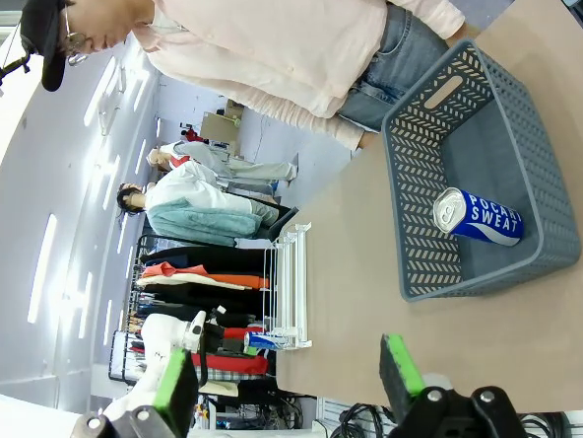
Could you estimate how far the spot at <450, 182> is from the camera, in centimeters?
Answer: about 56.1 cm
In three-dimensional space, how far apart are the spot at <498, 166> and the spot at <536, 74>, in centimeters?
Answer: about 15.4 cm
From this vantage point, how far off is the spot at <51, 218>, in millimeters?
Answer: about 2759 mm
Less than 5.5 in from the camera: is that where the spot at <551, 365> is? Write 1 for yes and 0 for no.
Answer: 0
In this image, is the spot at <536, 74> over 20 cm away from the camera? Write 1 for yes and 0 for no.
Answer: 1
